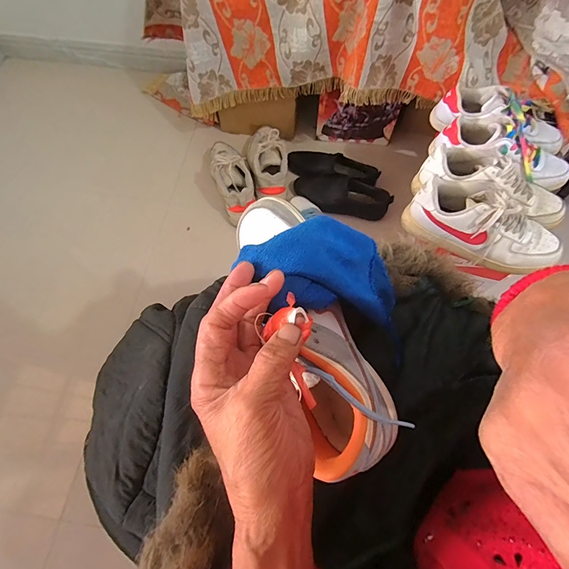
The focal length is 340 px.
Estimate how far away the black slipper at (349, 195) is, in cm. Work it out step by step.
Edge pixels: (292, 183), (393, 201)
Real size across the view ≈ 26.4 cm
Size in pixels = √((393 - 292)² + (201 - 183)²) = 103 px
Distance = focal length × real size / size in pixels = 340 × 26.4 / 103 = 87.1 cm
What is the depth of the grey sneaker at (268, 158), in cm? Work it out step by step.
Edge pixels: (264, 126), (265, 196)
Real size across the view ≈ 17.3 cm
Size in pixels = √((265 - 264)² + (196 - 126)²) = 70 px
Distance = focal length × real size / size in pixels = 340 × 17.3 / 70 = 84.0 cm
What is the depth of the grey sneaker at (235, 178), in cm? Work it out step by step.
Edge pixels: (216, 142), (244, 211)
Real size across the view ≈ 18.0 cm
Size in pixels = √((244 - 216)² + (211 - 142)²) = 74 px
Distance = focal length × real size / size in pixels = 340 × 18.0 / 74 = 82.7 cm
